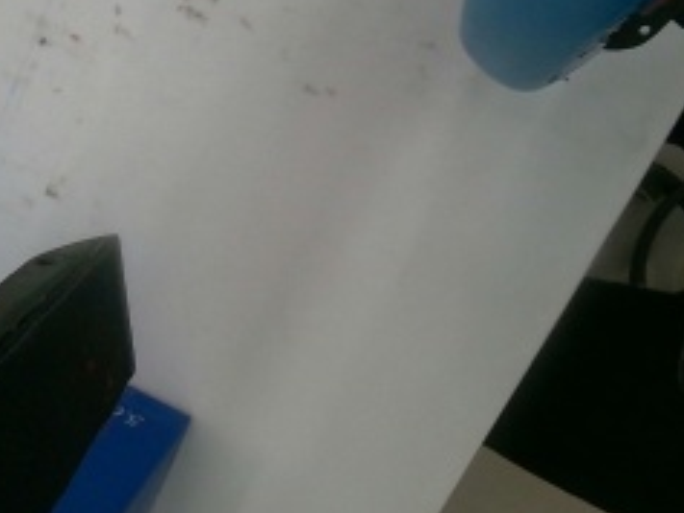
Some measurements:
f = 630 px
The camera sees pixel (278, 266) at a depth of 329 mm.
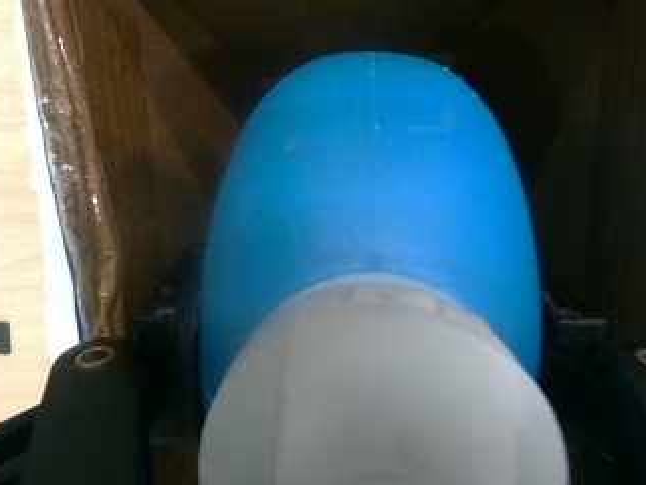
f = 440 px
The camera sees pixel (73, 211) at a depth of 70 mm.
